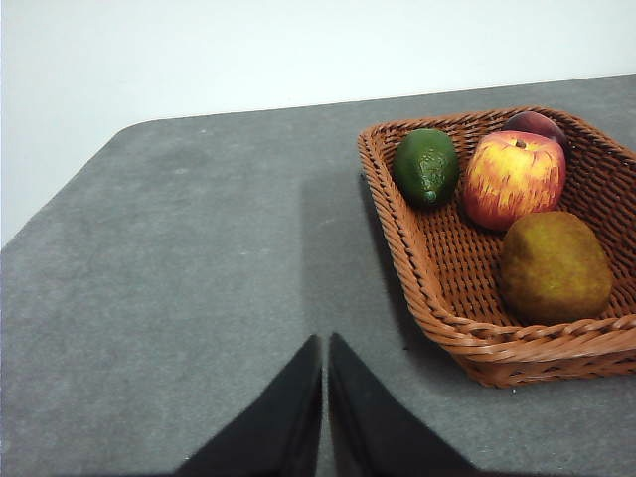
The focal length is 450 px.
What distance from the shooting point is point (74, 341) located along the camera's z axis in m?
0.301

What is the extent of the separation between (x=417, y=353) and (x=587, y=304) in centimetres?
9.4

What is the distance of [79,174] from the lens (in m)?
0.544

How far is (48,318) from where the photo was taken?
0.322 metres

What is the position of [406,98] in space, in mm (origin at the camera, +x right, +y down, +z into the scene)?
(126, -218, 704)

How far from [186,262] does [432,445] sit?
1.061 ft

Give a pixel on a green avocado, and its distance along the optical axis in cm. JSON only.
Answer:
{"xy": [427, 163], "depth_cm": 36.1}

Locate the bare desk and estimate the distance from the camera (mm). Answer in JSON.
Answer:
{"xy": [179, 277], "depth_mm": 352}

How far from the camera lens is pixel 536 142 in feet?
1.073

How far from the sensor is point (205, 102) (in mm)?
692

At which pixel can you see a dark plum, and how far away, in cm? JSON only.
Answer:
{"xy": [538, 123], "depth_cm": 36.9}

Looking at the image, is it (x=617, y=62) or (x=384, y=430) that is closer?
(x=384, y=430)

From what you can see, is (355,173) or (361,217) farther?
(355,173)

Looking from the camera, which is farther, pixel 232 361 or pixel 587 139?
pixel 587 139

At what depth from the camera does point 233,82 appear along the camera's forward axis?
0.679 m

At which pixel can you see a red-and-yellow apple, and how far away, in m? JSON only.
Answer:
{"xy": [513, 180], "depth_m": 0.310}

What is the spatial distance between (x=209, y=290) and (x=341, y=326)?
0.107 metres

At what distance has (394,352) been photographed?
0.272 metres

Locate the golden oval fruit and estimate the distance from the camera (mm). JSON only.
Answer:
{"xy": [555, 267], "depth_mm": 246}

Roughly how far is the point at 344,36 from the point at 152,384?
0.559m

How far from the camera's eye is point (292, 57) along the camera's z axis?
66.6cm

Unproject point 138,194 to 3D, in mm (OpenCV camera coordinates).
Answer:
(-199, -48, 483)

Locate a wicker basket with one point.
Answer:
[437,284]
